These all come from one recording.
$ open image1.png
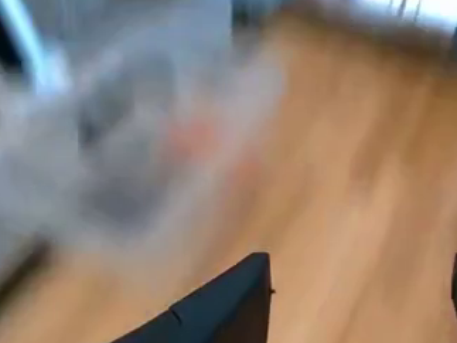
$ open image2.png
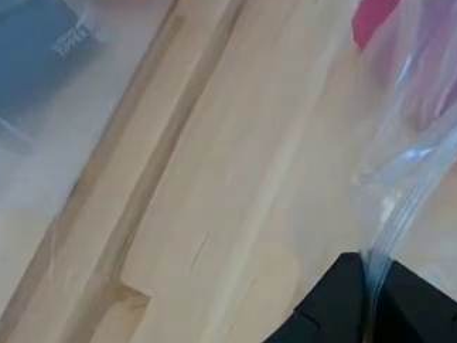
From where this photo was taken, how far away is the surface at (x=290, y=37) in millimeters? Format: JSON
{"answer_mm": 292}
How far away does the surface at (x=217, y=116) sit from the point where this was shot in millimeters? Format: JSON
{"answer_mm": 290}
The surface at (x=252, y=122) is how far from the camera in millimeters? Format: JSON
{"answer_mm": 279}
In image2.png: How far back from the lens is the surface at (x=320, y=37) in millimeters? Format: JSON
{"answer_mm": 283}
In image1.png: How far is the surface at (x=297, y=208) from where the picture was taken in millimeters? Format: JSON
{"answer_mm": 546}
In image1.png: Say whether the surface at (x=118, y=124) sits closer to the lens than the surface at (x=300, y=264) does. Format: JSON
{"answer": false}
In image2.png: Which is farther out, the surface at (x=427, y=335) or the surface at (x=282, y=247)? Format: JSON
{"answer": "surface at (x=282, y=247)"}
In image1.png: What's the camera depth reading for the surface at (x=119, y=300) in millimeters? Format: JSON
{"answer_mm": 496}
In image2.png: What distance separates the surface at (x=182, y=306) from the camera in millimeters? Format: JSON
{"answer_mm": 254}
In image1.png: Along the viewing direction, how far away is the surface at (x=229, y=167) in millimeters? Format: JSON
{"answer_mm": 593}
